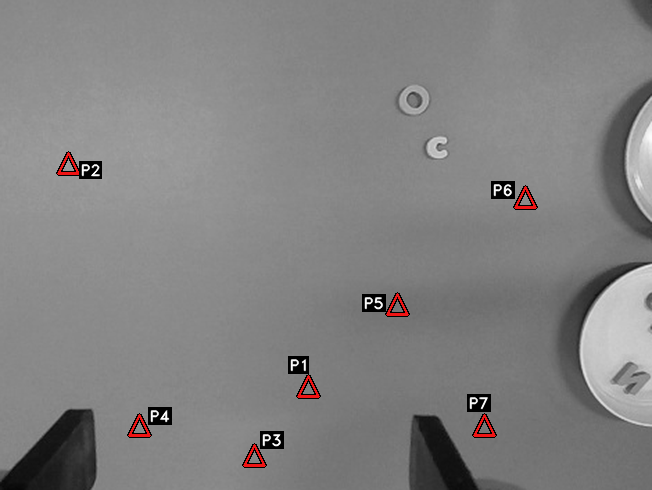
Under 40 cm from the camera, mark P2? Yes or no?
no
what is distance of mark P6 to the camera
The estimated depth of mark P6 from the camera is 63.9 cm.
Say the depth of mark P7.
The camera is separated from mark P7 by 67.3 cm.
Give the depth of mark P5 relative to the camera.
Along the camera's viewing axis, mark P5 is 64.5 cm out.
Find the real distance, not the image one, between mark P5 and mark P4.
A straight line from mark P5 to mark P4 would be 34.6 cm long.
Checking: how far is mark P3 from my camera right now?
Mark P3 sits 65.8 cm from the camera.
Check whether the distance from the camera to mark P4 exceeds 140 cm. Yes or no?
no
